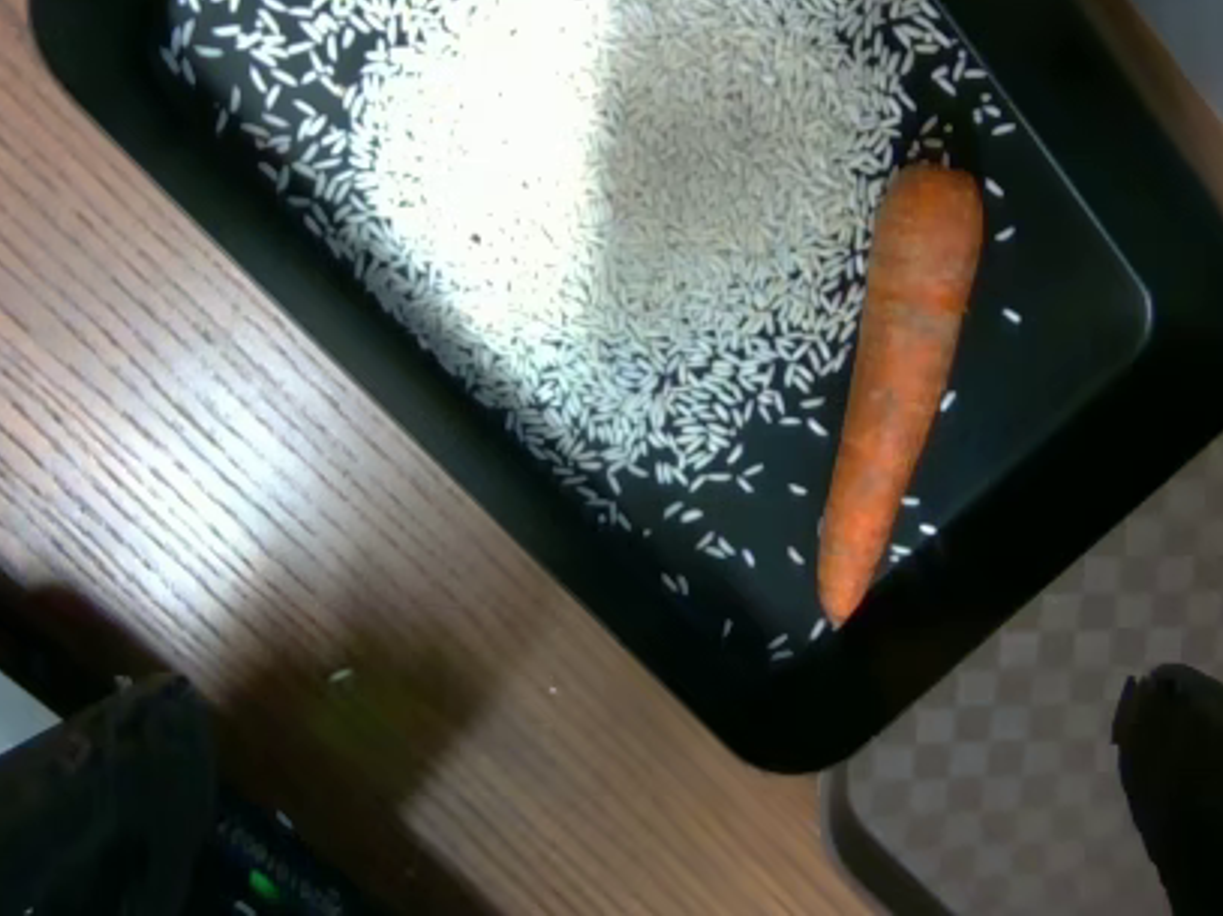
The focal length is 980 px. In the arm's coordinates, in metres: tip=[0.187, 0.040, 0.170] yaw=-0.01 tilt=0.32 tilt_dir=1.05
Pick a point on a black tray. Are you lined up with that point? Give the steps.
Black tray: pixel (1104, 388)
Spot straight below the gripper: (552, 381)
Offset right in the picture: about 0.164 m
Offset up in the picture: about -0.004 m
Picture right, in the arm's axes = (cos(yaw), sin(yaw)) = (cos(-0.01), sin(-0.01)) = (1.000, -0.010)
Picture up, in the arm's axes = (-sin(yaw), cos(yaw)) = (0.010, 1.000)
Move = offset right * picture right + offset up * picture up = 0.164 * (1.000, -0.010) + (-0.004) * (0.010, 1.000) = (0.164, -0.006) m
Target = tip + move = (0.187, 0.040) + (0.164, -0.006) = (0.351, 0.034) m
Distance to move = sqrt(0.164^2 + (-0.006)^2) = 0.164 m
Lined up (within 0.02 m)? 0.164 >= 0.02, so no
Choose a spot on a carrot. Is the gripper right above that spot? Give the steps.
Carrot: pixel (930, 235)
Spot straight below the gripper: (552, 381)
Offset right in the picture: about 0.095 m
Offset up in the picture: about 0.041 m
Picture right, in the arm's axes = (cos(yaw), sin(yaw)) = (cos(-0.01), sin(-0.01)) = (1.000, -0.010)
Picture up, in the arm's axes = (-sin(yaw), cos(yaw)) = (0.010, 1.000)
Move = offset right * picture right + offset up * picture up = 0.095 * (1.000, -0.010) + 0.041 * (0.010, 1.000) = (0.095, 0.040) m
Target = tip + move = (0.187, 0.040) + (0.095, 0.040) = (0.282, 0.080) m
Distance to move = sqrt(0.095^2 + 0.040^2) = 0.103 m
Lined up (within 0.02 m)? 0.103 >= 0.02, so no
